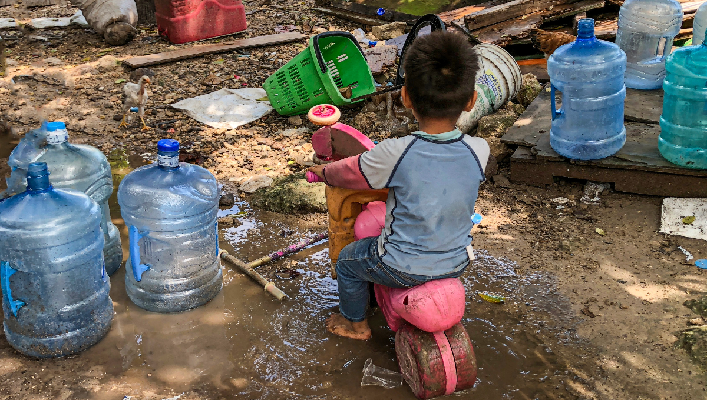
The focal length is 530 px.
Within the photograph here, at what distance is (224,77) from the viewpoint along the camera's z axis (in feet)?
22.5

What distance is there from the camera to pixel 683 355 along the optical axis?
8.65 ft

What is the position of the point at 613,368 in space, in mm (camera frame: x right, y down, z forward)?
(1270, 824, 2592)

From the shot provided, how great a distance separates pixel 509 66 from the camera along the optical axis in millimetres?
5441

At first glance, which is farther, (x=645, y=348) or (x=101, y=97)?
(x=101, y=97)

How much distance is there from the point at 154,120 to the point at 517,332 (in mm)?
4474

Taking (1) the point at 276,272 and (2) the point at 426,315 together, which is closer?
(2) the point at 426,315

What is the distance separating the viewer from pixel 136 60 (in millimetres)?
7004

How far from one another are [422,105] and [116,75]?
5793mm

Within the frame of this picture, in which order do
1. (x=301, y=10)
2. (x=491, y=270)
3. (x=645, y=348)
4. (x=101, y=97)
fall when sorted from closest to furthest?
(x=645, y=348), (x=491, y=270), (x=101, y=97), (x=301, y=10)

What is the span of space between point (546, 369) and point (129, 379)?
2.03 meters

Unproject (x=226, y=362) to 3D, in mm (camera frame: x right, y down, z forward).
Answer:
(-644, 826, 2693)

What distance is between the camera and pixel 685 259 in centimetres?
338

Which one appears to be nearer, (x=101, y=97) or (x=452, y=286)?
(x=452, y=286)

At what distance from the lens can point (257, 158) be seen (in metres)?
5.07

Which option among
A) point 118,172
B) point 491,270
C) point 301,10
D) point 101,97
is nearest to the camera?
point 491,270

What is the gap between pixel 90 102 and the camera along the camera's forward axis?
6098 millimetres

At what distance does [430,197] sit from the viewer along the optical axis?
2189 millimetres

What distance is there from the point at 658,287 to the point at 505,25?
477 cm

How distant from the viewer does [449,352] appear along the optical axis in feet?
7.66

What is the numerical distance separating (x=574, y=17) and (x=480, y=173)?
5849 millimetres

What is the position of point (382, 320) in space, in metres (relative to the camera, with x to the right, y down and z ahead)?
(0.16, 0.69, 3.02)

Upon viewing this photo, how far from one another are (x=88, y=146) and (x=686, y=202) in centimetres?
409
